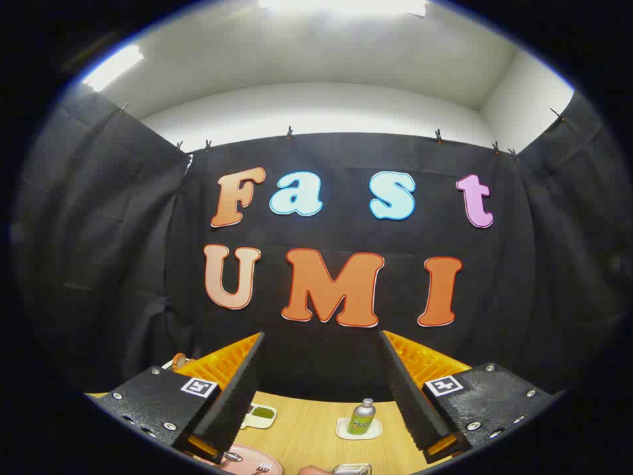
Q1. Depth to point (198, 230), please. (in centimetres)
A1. The distance between the lens and point (198, 230) is 94.4 centimetres.

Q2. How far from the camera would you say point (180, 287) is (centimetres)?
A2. Looking through the camera, point (180, 287) is about 90.0 centimetres away.

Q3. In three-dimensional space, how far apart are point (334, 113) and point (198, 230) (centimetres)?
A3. Straight-line distance, point (334, 113) to point (198, 230): 116.8 centimetres.

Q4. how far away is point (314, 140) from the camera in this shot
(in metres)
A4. In camera coordinates, point (314, 140) has a depth of 0.948 metres.

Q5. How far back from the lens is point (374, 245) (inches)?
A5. Along the camera's viewing axis, point (374, 245) is 30.2 inches out.

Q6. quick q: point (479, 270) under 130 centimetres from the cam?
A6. Yes.

